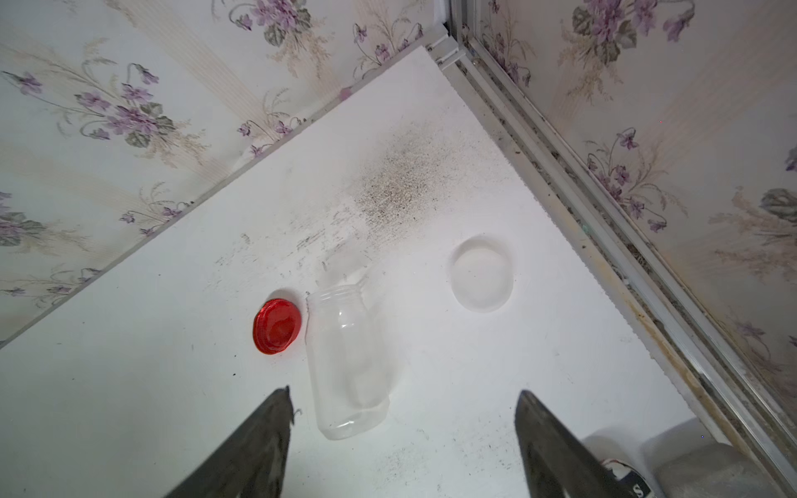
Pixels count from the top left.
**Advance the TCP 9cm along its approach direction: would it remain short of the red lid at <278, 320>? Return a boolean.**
true

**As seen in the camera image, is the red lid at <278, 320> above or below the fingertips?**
above

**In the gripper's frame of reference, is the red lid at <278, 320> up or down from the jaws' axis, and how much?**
down: 15.6cm

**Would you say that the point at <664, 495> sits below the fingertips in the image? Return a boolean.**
true

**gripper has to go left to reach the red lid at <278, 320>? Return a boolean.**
true

